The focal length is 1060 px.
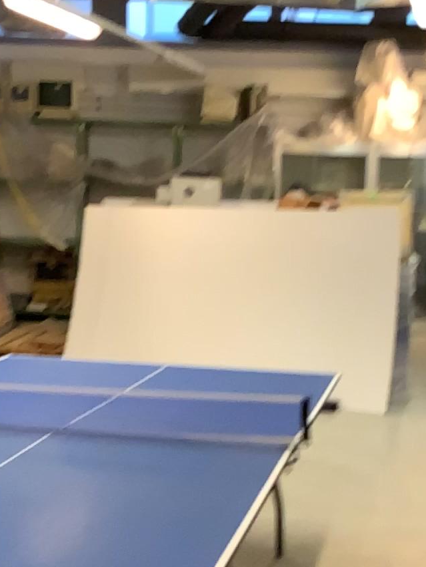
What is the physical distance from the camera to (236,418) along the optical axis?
312 centimetres

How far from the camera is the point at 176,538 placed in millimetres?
2324

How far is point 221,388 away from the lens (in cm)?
337

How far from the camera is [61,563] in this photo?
217 cm

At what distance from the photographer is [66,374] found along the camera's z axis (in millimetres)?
3830

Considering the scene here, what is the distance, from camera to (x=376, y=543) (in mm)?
4552
